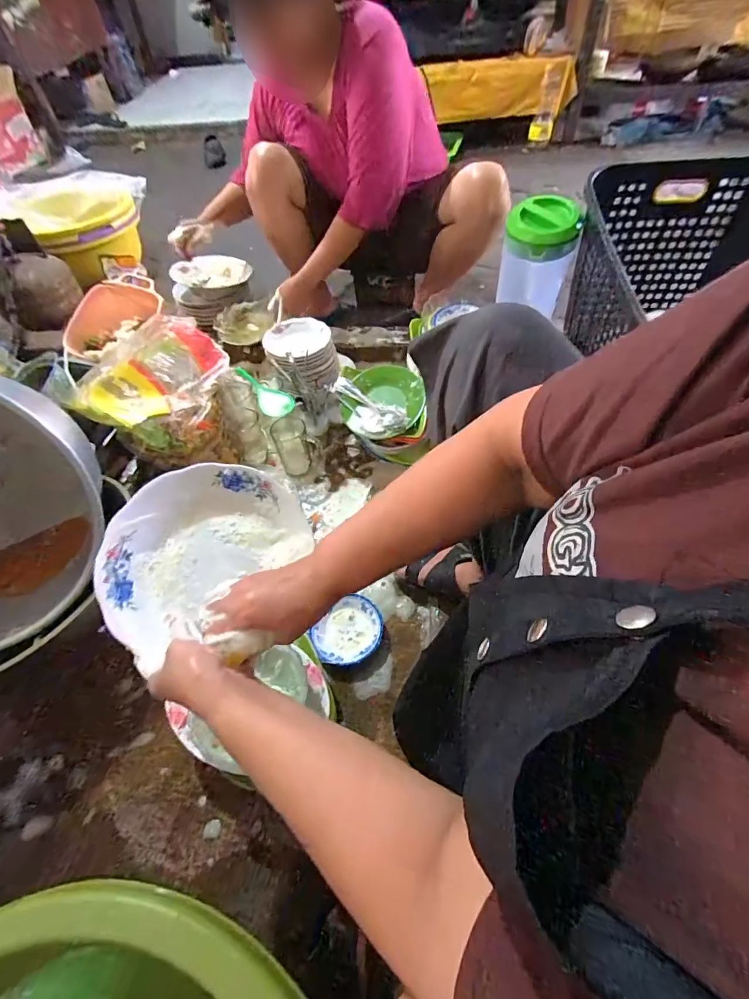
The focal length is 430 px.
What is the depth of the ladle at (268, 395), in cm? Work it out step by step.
Edge pixels: (234, 372), (296, 406)
Physical size ≈ 15.5 cm
Size in the image = sqrt((296 - 234)^2 + (406 - 372)^2) = 71 px
Distance from the camera = focal length * physical size / size in the image = 430 * 15.5 / 71 = 93.9 cm
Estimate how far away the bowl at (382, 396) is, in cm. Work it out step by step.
Edge pixels: (339, 402), (425, 402)
Physical size ≈ 17.4 cm
Size in the image = 425 - 339 = 86 px
Distance from the camera = focal length * physical size / size in the image = 430 * 17.4 / 86 = 87.0 cm
